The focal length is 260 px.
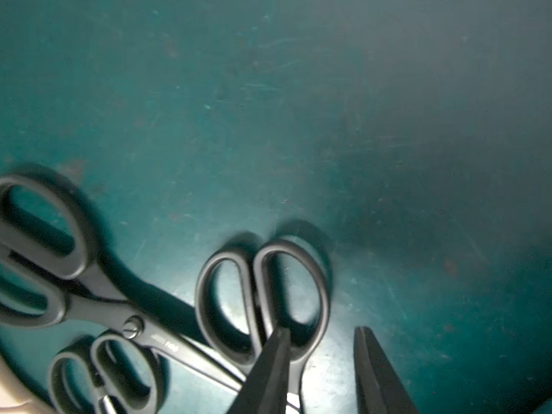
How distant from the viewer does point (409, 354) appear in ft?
0.421

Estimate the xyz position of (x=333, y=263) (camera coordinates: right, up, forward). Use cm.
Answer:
(3.1, -2.8, 13.3)

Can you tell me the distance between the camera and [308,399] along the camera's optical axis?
0.462 ft

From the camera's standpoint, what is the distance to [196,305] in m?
0.142

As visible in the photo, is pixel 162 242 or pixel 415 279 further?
pixel 162 242

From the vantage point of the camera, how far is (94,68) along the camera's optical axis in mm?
150

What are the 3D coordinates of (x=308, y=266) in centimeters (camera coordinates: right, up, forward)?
(1.6, -2.7, 12.4)

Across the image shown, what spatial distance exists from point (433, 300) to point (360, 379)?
75 millimetres

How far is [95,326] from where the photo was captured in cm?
16.2

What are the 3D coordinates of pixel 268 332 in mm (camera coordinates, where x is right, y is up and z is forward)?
(-3, -59, 133)

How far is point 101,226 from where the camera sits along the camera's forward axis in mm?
157

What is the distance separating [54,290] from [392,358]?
0.595ft

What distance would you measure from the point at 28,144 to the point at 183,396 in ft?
0.510

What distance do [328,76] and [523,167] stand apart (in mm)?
105

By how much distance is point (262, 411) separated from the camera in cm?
7.6

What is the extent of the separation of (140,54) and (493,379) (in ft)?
0.795

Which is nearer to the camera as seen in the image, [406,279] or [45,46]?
[406,279]

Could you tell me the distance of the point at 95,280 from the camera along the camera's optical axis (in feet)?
0.504

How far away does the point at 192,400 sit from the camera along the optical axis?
15.5 cm

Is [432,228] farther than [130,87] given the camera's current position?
No

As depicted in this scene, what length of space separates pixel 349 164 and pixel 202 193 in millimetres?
79
